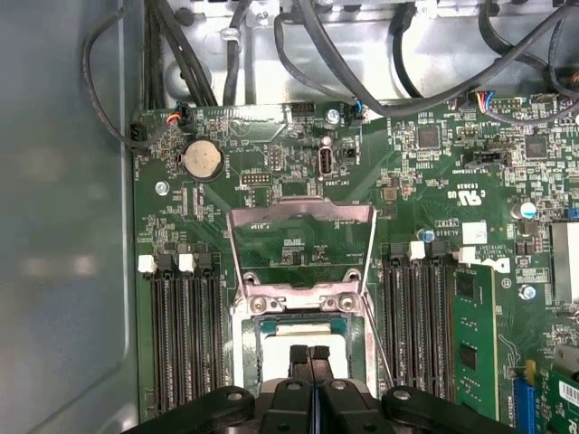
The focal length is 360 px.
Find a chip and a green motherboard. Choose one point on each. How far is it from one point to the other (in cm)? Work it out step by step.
Chip: pixel (536, 144), depth: about 19.2 cm
Green motherboard: pixel (414, 294), depth: about 18.9 cm
Difference across the image: about 10.5 cm
Depth difference = 19.2 - 18.9 = 0.3 cm
Distance = sqrt(difference across the image^2 + depth difference^2) = sqrt(10.5^2 + 0.3^2) = 10.5 cm
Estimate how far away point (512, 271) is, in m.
0.191
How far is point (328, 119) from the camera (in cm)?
19.4
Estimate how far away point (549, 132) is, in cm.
19.3
